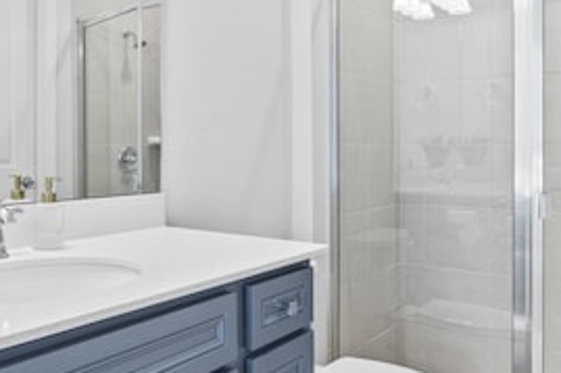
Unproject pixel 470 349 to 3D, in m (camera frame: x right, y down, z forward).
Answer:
(0.69, 0.59, 2.44)

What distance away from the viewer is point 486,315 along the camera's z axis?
2.36 m

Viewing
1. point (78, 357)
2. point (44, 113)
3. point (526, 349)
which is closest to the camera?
point (78, 357)

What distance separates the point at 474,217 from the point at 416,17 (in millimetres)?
796

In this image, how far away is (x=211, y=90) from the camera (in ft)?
6.58

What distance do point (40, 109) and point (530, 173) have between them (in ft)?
5.21

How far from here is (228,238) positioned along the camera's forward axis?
169 centimetres

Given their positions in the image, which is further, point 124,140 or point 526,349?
point 526,349

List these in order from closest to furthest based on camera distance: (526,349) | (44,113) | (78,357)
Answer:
(78,357) < (44,113) < (526,349)

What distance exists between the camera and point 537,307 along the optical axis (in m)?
2.18

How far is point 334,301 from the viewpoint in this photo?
98.3 inches

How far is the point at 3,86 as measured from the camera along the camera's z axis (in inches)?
55.5

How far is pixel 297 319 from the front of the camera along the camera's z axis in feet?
4.92

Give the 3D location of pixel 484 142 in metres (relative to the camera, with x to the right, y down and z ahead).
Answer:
(0.72, -0.17, 2.31)

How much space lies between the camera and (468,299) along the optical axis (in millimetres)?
2412

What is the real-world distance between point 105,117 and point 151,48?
0.90 ft

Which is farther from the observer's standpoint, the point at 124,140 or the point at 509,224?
the point at 509,224

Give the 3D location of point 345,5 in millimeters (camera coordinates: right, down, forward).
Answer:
(246, -723, 2427)

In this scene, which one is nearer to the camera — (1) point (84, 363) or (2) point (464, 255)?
(1) point (84, 363)

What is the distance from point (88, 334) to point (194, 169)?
1.04 meters

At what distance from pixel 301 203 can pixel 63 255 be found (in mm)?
1115

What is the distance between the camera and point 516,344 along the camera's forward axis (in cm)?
226

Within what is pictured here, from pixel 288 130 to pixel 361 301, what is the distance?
29.7 inches
